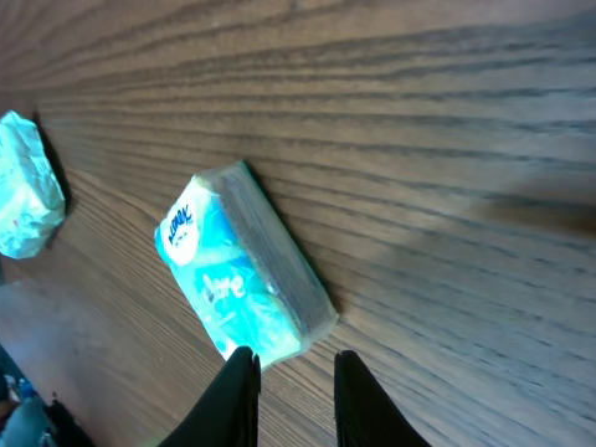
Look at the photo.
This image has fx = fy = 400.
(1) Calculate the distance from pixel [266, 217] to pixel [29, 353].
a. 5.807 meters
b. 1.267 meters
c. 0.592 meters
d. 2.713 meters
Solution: c.
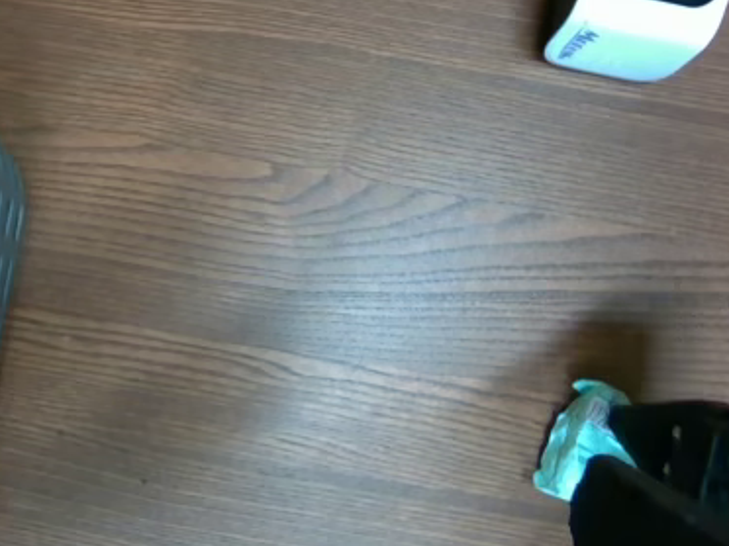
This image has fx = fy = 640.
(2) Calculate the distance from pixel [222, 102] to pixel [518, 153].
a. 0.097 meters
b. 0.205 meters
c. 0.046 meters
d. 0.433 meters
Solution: b.
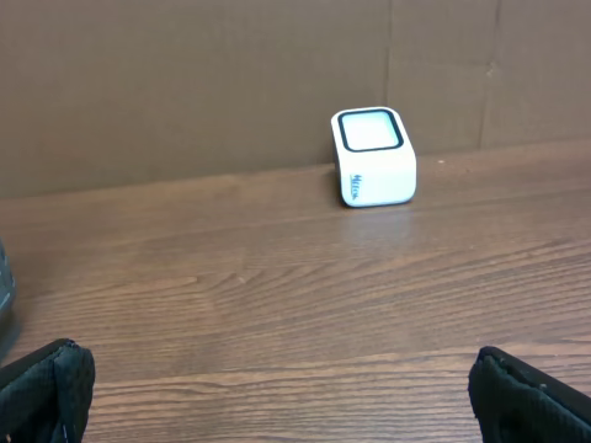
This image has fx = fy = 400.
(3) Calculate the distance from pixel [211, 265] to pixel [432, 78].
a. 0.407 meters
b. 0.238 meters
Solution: a.
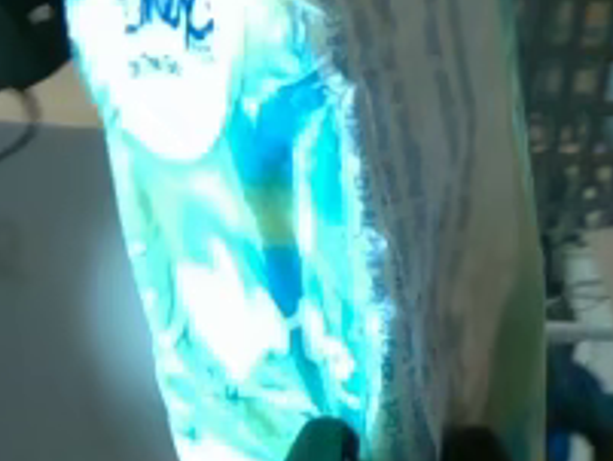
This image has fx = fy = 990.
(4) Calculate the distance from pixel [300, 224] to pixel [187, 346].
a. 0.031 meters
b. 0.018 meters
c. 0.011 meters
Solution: a.
